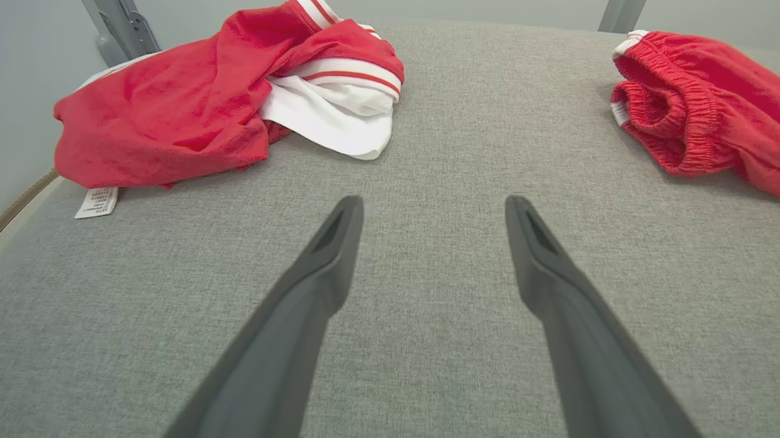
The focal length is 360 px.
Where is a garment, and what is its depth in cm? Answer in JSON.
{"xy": [165, 124], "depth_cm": 23.4}
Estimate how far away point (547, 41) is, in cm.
39.4
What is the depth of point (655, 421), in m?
0.05
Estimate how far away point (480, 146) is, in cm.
25.8
